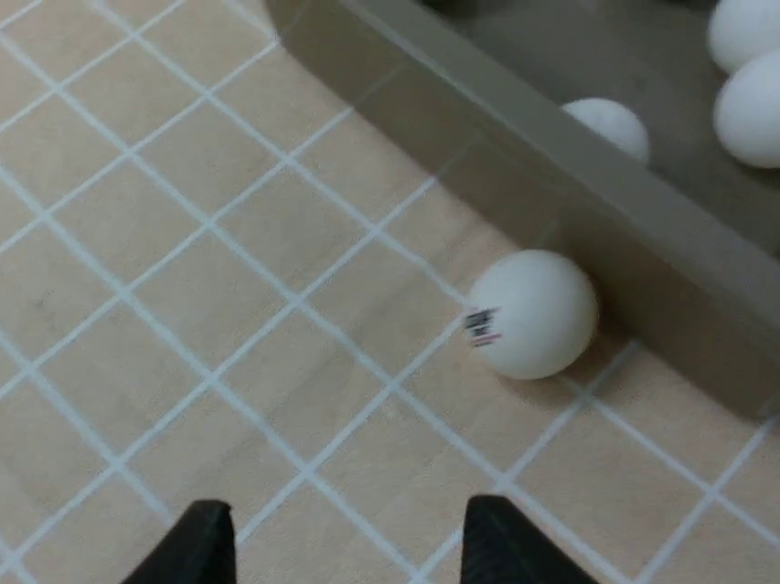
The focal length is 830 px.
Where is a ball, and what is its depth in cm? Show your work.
Pixel: (530, 323)
Edge pixels: (486, 360), (578, 268)
Span in the image = sqrt((578 - 486)^2 + (360 - 268)^2) = 130 px
True span: about 3.9 cm
Distance from the camera = focal length * true span / span in the image = 830 * 3.9 / 130 = 24.9 cm
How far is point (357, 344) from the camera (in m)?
0.28
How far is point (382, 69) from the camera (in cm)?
27.7
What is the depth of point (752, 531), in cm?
25.1
